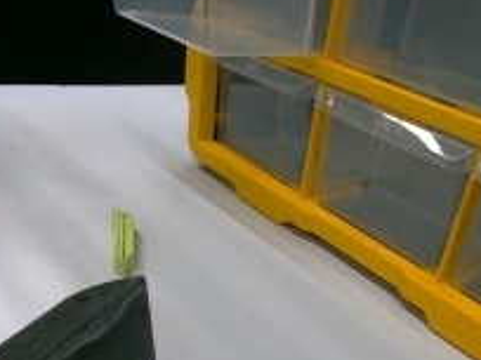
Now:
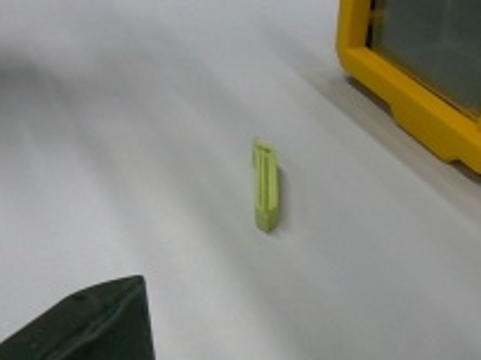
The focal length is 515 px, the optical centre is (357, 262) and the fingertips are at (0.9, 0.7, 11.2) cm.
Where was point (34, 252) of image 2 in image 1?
out of view
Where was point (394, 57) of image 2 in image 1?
[238, 148]
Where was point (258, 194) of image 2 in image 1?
[116, 247]
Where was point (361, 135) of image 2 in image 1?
[210, 206]
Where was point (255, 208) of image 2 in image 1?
[114, 258]
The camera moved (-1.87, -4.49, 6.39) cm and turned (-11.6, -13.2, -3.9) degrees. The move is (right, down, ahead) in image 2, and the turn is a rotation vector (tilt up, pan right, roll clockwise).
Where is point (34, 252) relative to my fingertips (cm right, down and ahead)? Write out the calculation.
In image 1: out of view, so can't triangulate
Estimated depth ~ 21.3 cm
Right of the camera = (x - centre x) * depth / focal length = (34 - 357) * 21.3 / 515 = -13.4 cm
Down from the camera = (y - centre y) * depth / focal length = (252 - 262) * 21.3 / 515 = -0.4 cm
Offset = (right, down, depth) - fingertips = (-13.4, -0.4, 21.3) - (0.9, 0.7, 11.2) = (-14.3, -1.1, 10.1) cm
Would the fingertips close on that exact spot? no
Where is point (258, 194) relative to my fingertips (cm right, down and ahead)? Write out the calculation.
In image 1: (116, 247)
Lens distortion: small
With the camera's turn undone = (116, 247) rotated by (11.6, 13.2, 3.9) degrees = (249, 134)
Parallax in y = 134 - 194 = -60 px
Pixels from centre = 134 - 262 = -128 px
Depth = (focal length * move down - pixels from centre * move ahead) / parallax = (515 * (-4.49) - (-128) * 6.39) / (-60) = (-2312.35 - (-817.92)) / (-60) = -1494.43 / (-60) = 24.9 cm
Right of the camera = (x - centre x) * depth / focal length = (258 - 357) * 24.9 / 515 = -4.8 cm
Down from the camera = (y - centre y) * depth / focal length = (194 - 262) * 24.9 / 515 = -3.3 cm
Offset = (right, down, depth) - fingertips = (-4.8, -3.3, 24.9) - (0.9, 0.7, 11.2) = (-5.7, -4.0, 13.7) cm
Would the fingertips close on that exact spot? no
